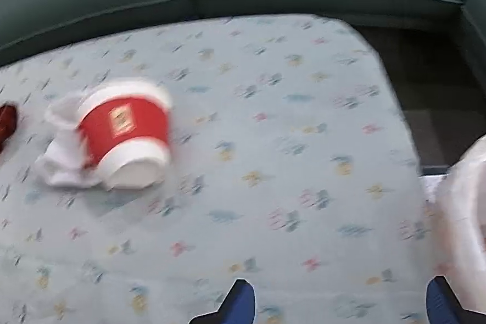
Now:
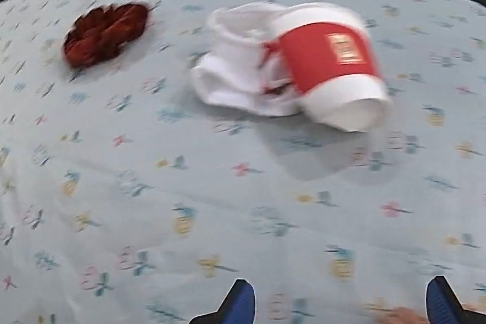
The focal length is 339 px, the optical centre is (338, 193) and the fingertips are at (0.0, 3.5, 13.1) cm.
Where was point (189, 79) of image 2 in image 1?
[39, 168]
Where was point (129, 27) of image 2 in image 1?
[3, 127]
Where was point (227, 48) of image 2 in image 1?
[60, 134]
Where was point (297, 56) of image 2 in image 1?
[92, 135]
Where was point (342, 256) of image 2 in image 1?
[139, 293]
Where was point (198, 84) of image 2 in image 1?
[43, 171]
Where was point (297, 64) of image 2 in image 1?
[93, 141]
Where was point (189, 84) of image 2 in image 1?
[44, 169]
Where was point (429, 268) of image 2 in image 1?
[212, 296]
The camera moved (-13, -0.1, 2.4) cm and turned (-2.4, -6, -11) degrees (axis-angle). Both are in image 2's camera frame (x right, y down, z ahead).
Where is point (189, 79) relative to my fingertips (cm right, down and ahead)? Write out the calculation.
In image 1: (39, 168)
Lens distortion: too large to triangulate
Depth ≈ 23.3 cm
Right of the camera ≈ -11.5 cm
Down from the camera ≈ -8.8 cm
From the fingertips = (right, down, depth) − fingertips = (-11.5, -8.8, 23.3) − (0.0, 3.5, 13.1) = (-11.5, -12.3, 10.2) cm
Is that point where the fingertips would close? no
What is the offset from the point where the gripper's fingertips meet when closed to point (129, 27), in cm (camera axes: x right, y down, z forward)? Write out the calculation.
In image 1: (3, 127)
Lens distortion: too large to triangulate
Depth ≈ 22.2 cm
Right of the camera ≈ -17.8 cm
Down from the camera ≈ -14.2 cm
From the fingertips = (right, down, depth) − fingertips = (-17.8, -14.2, 22.2) − (0.0, 3.5, 13.1) = (-17.8, -17.7, 9.1) cm
Is that point where the fingertips would close? no
